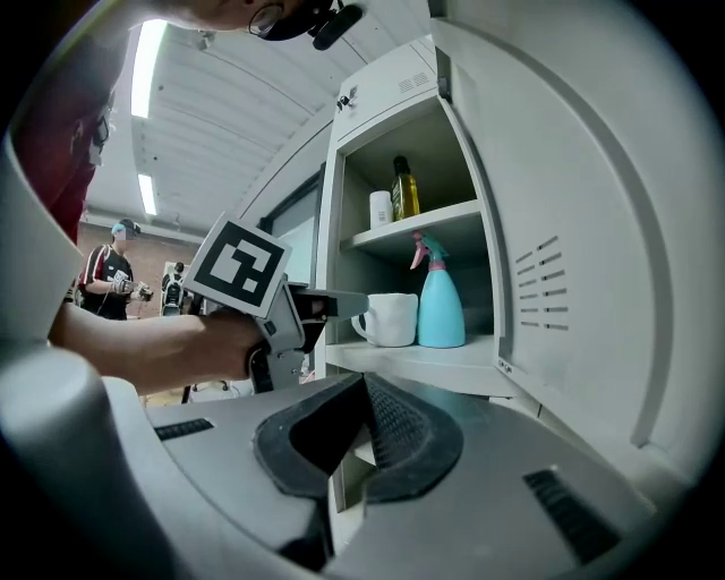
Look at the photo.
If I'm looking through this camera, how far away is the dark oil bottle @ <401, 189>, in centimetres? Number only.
32.5

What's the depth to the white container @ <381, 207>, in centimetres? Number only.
30.9

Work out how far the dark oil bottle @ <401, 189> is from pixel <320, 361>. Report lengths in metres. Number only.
0.374

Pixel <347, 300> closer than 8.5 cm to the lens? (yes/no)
No

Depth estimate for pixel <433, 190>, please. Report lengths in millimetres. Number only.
471

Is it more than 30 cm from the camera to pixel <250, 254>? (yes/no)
No

